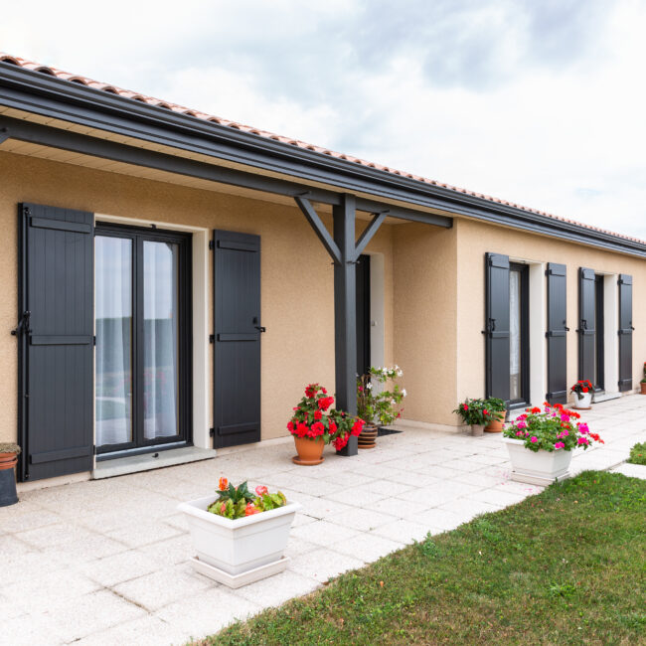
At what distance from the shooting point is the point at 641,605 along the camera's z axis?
8.27 feet

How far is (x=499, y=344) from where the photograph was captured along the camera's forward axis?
7145 millimetres

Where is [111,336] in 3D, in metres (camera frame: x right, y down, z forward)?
(-1.69, 0.11, 4.89)

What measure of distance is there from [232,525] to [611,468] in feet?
11.8

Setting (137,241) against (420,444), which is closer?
(137,241)

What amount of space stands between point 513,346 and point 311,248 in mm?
3286

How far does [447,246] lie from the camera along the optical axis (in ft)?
22.1

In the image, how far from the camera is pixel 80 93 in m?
3.40

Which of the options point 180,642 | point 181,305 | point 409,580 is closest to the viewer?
point 180,642

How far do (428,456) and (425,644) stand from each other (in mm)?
3183

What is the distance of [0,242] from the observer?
4.07m

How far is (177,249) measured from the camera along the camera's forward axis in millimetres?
5367

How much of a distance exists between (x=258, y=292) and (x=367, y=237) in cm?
112

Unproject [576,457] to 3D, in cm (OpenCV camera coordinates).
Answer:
(221, 117, 533)

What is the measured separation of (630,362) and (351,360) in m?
6.80

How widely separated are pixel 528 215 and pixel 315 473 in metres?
4.33

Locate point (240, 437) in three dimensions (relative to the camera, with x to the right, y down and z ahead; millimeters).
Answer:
(-743, 1027, 5477)

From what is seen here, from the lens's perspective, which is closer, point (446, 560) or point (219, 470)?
point (446, 560)

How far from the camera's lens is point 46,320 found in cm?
422

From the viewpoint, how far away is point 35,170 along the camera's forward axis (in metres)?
4.26

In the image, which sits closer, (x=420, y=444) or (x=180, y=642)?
(x=180, y=642)

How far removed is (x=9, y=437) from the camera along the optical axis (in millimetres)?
4105

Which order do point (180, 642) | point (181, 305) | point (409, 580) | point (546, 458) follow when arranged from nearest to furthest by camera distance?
point (180, 642)
point (409, 580)
point (546, 458)
point (181, 305)
